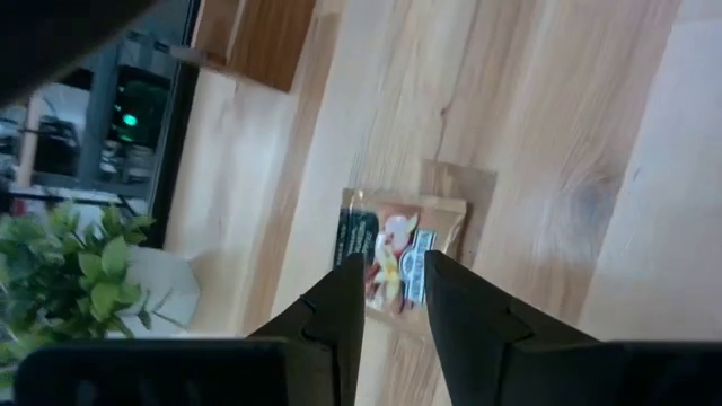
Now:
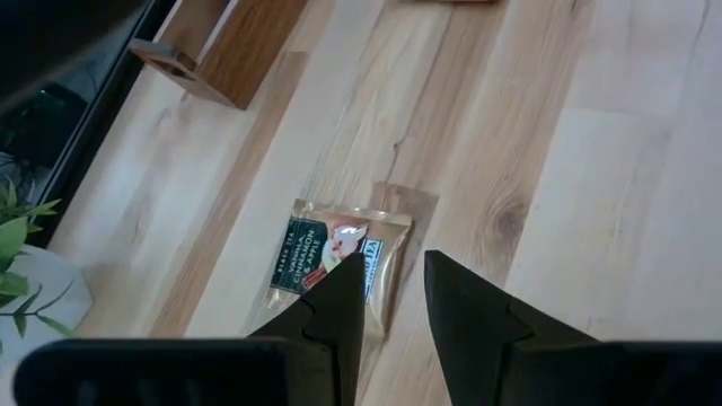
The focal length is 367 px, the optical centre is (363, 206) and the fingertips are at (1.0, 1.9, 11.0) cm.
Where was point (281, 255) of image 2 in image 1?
[337, 249]
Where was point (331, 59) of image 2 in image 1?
[363, 13]
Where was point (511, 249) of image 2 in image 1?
[598, 237]
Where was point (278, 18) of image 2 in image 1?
out of view
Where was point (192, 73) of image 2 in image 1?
[226, 68]
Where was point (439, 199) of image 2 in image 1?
[498, 176]
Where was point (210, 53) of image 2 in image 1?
[237, 43]
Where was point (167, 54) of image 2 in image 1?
[199, 57]
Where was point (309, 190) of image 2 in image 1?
[357, 174]
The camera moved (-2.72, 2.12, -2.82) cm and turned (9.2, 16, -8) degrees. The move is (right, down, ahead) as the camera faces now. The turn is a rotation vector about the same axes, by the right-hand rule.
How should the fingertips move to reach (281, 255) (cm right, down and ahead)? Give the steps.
In image 1: (337, 249)
Lens distortion: small
With the camera's turn undone = (337, 249) rotated by (-9.2, -16, 8) degrees = (215, 303)
Parallax in x = 215 - 281 = -66 px
Pixels from centre = 215 - 363 = -148 px
Depth = (focal length * move right - pixels from centre * move ahead) / parallax = (367 * (-2.72) - (-148) * (-2.82)) / (-66) = (-998.24 - 417.36) / (-66) = -1415.6 / (-66) = 21.4 cm
Right of the camera = (x - centre x) * depth / focal length = (281 - 363) * 21.4 / 367 = -4.8 cm
Down from the camera = (y - centre y) * depth / focal length = (255 - 206) * 21.4 / 367 = 2.9 cm
Offset = (right, down, depth) - fingertips = (-4.8, 2.9, 21.4) - (1.0, 1.9, 11.0) = (-5.8, 1.0, 10.4) cm
Between the fingers? no
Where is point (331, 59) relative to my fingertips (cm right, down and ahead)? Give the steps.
In image 1: (363, 13)
Lens distortion: small
With the camera's turn undone = (363, 13) rotated by (-9.2, -16, 8) degrees = (284, 73)
Parallax in x = 284 - 331 = -47 px
Pixels from centre = 284 - 363 = -79 px
Depth = (focal length * move right - pixels from centre * move ahead) / parallax = (367 * (-2.72) - (-79) * (-2.82)) / (-47) = (-998.24 - 222.78) / (-47) = -1221.02 / (-47) = 26.0 cm
Right of the camera = (x - centre x) * depth / focal length = (331 - 363) * 26.0 / 367 = -2.3 cm
Down from the camera = (y - centre y) * depth / focal length = (59 - 206) * 26.0 / 367 = -10.4 cm
Offset = (right, down, depth) - fingertips = (-2.3, -10.4, 26.0) - (1.0, 1.9, 11.0) = (-3.3, -12.3, 15.0) cm
Between the fingers? no
